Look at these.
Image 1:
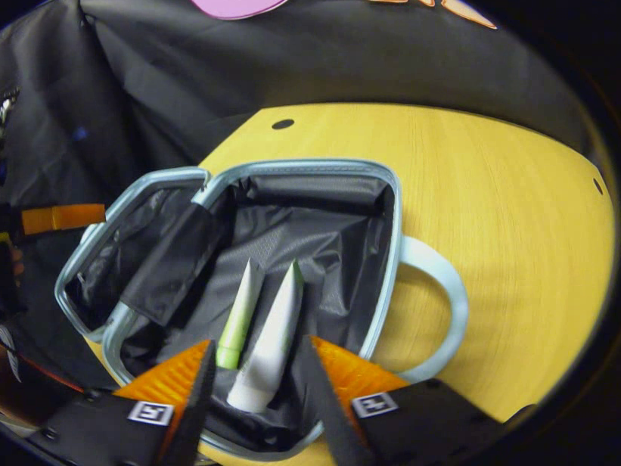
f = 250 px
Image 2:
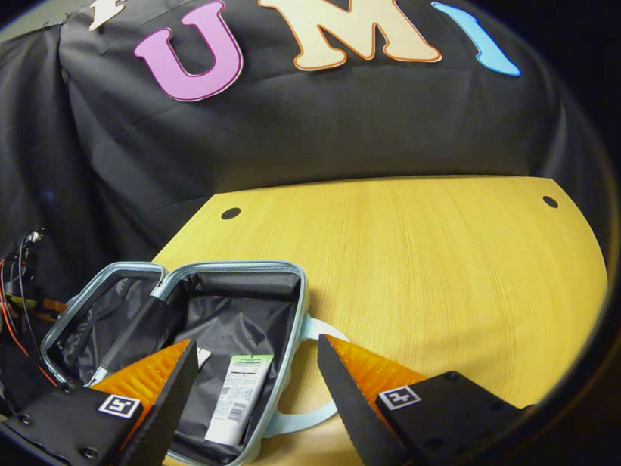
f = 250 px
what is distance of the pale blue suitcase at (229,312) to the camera 334 millimeters
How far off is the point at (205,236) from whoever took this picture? 532 millimeters
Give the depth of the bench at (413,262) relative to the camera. 376 millimeters
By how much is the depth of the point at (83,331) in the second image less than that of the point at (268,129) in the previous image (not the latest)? 230 millimeters
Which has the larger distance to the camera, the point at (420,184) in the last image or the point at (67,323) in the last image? The point at (420,184) in the last image
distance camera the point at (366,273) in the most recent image 375 millimeters
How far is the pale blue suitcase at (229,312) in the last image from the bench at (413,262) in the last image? 304 millimeters
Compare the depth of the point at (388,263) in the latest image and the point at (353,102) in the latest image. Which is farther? The point at (353,102) in the latest image
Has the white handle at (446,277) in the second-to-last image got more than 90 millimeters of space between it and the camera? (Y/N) Y
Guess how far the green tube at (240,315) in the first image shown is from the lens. 219 millimeters
